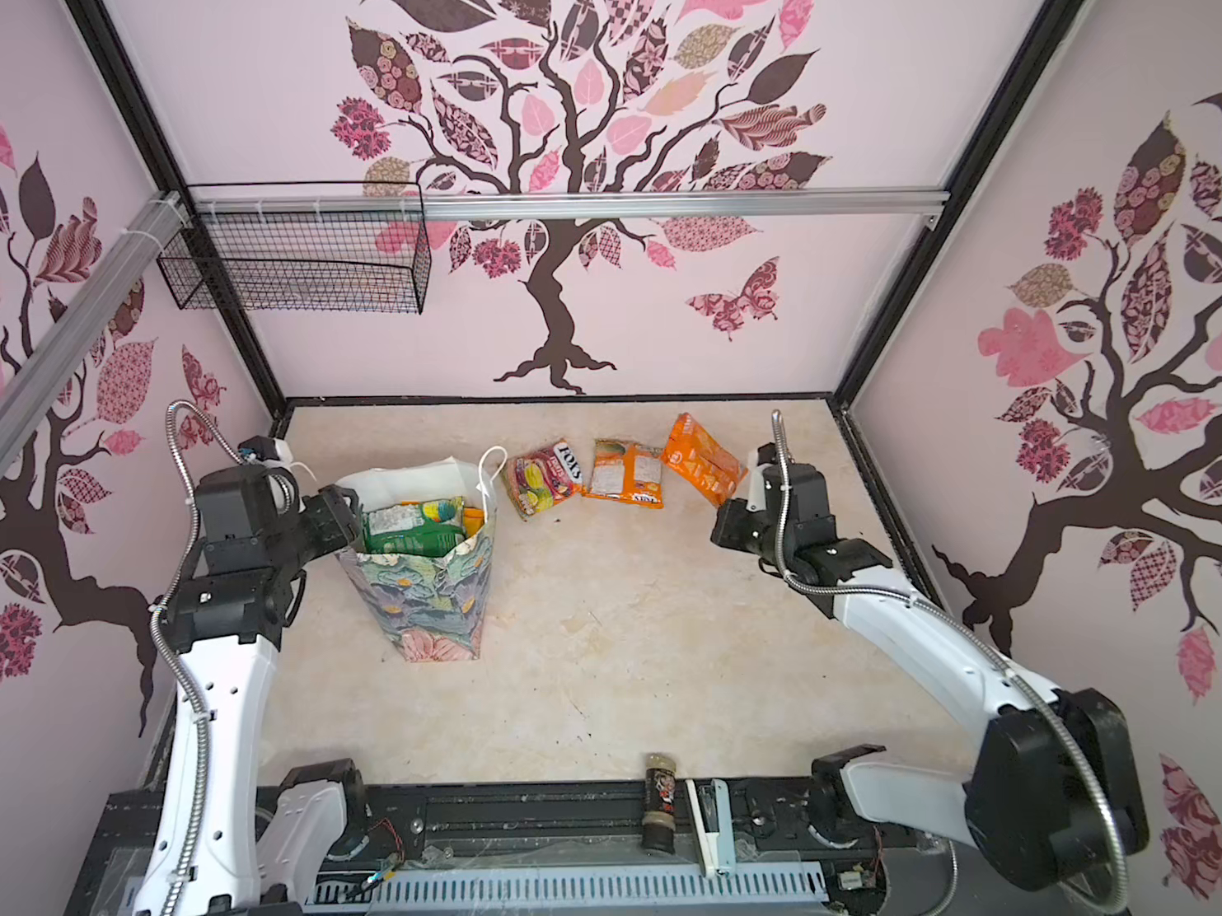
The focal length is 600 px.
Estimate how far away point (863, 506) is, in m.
1.075
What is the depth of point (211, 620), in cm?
47.4
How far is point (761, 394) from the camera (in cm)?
125.1
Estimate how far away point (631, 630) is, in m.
0.924
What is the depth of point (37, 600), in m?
0.674
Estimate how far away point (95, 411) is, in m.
0.760
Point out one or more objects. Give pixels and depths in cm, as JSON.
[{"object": "white clip bracket", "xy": [719, 854], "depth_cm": 70.7}, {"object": "black wire basket", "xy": [273, 244], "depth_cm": 96.1}, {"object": "grey slotted cable duct", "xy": [541, 887], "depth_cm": 71.3}, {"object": "brown cylindrical bottle", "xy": [658, 821], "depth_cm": 73.3}]
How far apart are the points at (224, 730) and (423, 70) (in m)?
0.811
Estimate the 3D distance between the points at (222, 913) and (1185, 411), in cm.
97.2
